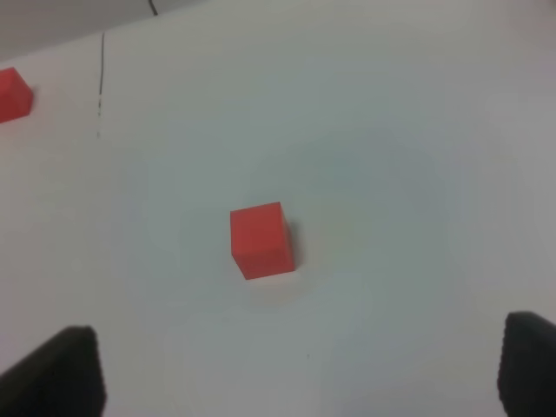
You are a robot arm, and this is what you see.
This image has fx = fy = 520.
Is the red block at pixel (261,248) within a radius of 200 mm around the gripper fingertips? Write 1 for yes and 0 for no.
Answer:
0
